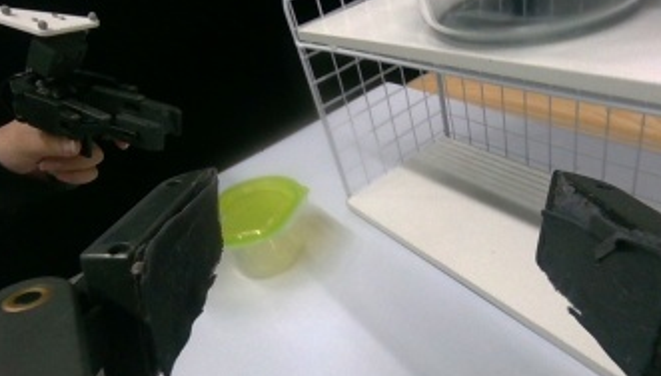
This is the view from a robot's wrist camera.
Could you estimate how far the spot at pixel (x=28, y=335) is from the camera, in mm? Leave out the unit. 55
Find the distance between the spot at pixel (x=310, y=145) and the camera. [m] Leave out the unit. 0.623
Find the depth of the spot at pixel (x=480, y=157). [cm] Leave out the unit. 46.3
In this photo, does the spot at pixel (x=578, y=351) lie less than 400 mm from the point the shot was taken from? Yep
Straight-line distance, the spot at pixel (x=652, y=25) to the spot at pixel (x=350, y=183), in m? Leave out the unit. 0.350
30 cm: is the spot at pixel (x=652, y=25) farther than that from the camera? Nope
